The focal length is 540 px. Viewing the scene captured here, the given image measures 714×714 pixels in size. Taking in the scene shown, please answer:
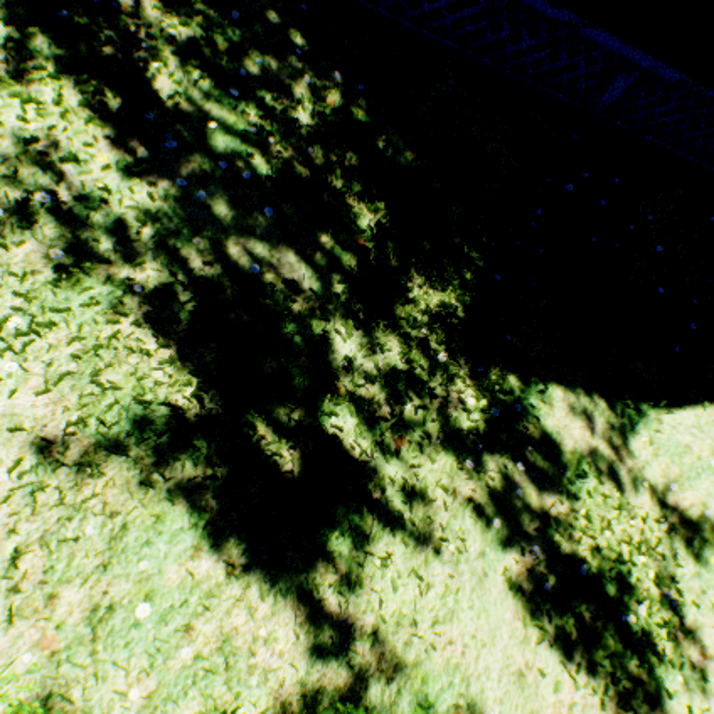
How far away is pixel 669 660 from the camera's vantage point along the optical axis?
473 centimetres

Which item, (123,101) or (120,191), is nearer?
(120,191)

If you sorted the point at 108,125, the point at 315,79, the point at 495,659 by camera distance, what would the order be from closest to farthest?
the point at 495,659 → the point at 108,125 → the point at 315,79

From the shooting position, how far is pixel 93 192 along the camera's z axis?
4.17 meters

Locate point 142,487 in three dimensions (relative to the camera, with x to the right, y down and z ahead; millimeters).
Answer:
(-1411, 859, 3555)

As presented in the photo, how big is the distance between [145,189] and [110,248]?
2.08 feet

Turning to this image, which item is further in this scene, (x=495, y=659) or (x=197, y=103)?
(x=197, y=103)

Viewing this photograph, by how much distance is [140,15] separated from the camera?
5.00 meters

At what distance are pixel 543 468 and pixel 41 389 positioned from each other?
4130 mm

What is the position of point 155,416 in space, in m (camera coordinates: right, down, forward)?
(-1.40, 0.42, 3.75)

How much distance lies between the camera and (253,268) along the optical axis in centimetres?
441

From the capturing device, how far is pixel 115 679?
3129mm

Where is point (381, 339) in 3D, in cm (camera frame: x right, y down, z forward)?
(22, -15, 471)

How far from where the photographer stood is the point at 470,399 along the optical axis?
487 centimetres

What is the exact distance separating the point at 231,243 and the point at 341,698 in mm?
3468

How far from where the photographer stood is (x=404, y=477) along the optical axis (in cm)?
436

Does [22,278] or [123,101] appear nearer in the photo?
[22,278]

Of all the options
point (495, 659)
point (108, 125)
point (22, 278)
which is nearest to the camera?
point (22, 278)

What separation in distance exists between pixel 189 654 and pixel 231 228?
316 cm

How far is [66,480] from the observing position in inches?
134

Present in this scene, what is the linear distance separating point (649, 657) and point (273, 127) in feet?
19.1

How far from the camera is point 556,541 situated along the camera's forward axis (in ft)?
15.5

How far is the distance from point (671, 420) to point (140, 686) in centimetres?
558
